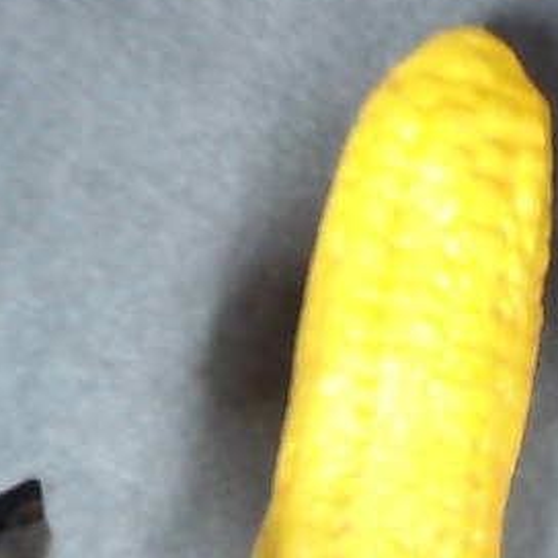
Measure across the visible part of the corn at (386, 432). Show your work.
Real span: about 3.3 cm
Edge pixels: (287, 417), (516, 453)
Span in the image = sqrt((516 - 287)^2 + (453 - 417)^2) = 232 px
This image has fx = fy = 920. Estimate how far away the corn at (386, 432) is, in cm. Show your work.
Depth = focal length * real span / span in the image = 920 * 3.3 / 232 = 13.1 cm
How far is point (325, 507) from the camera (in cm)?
12.7
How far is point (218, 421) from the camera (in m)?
0.162
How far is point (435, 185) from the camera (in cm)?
12.6
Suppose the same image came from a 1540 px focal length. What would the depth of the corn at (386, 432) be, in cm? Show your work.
Depth = focal length * real span / span in the image = 1540 * 3.3 / 232 = 21.9 cm
